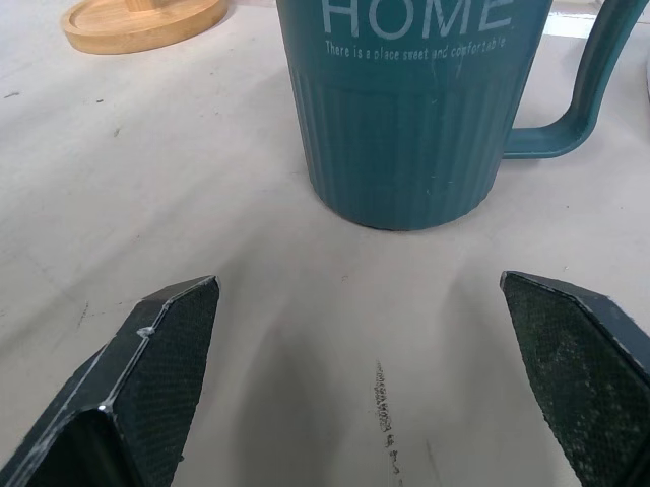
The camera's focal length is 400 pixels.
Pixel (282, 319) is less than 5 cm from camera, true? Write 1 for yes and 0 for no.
0
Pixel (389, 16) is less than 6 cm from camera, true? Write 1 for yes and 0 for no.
0
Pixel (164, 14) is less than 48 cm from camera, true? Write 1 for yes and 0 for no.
1
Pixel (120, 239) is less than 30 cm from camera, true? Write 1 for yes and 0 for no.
1
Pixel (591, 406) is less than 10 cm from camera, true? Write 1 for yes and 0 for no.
1
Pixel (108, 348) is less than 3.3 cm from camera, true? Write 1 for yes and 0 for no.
0
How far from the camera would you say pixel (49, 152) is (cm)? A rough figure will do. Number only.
19
